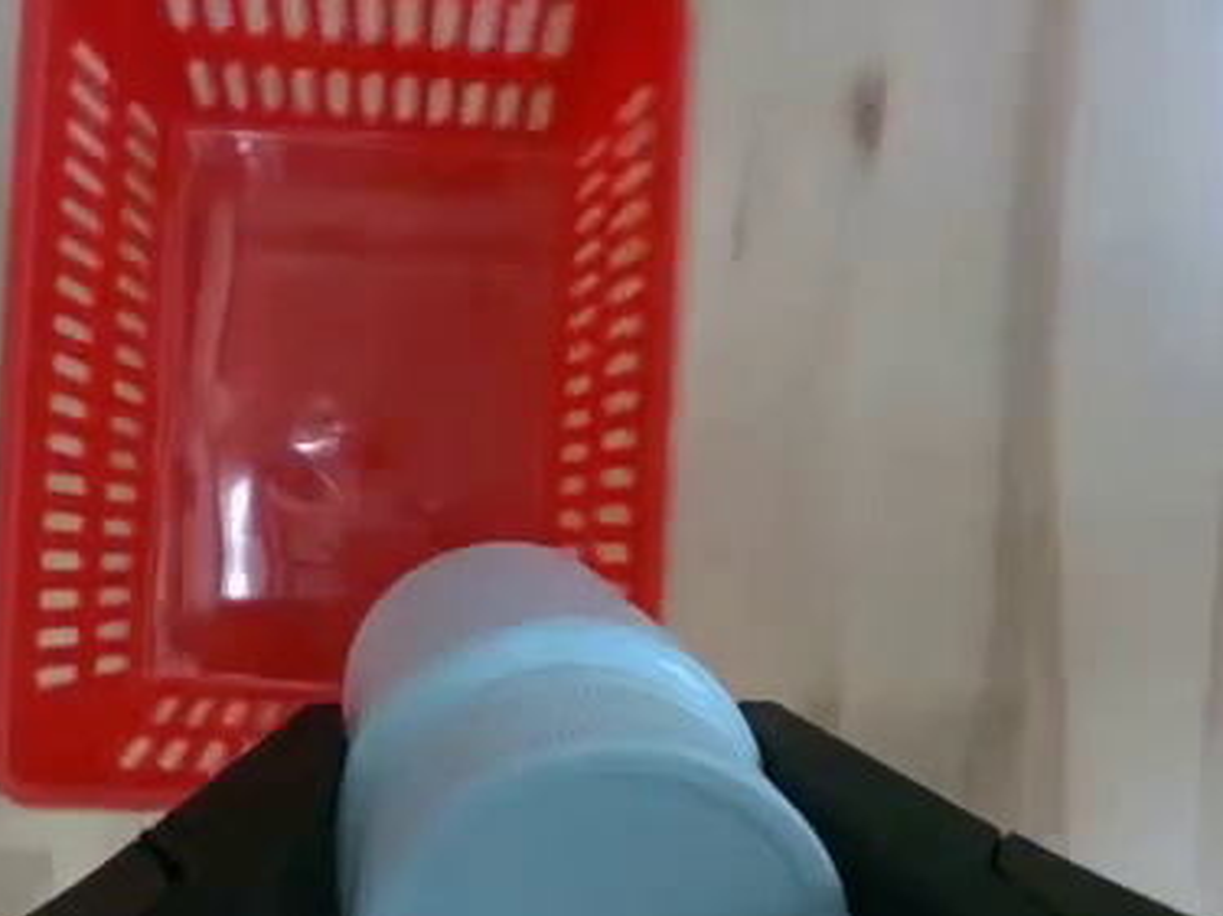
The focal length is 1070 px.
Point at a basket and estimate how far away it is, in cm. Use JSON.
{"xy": [344, 295], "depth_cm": 23.3}
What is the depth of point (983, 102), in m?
0.244
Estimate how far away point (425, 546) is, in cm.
23.4
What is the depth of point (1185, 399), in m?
0.248
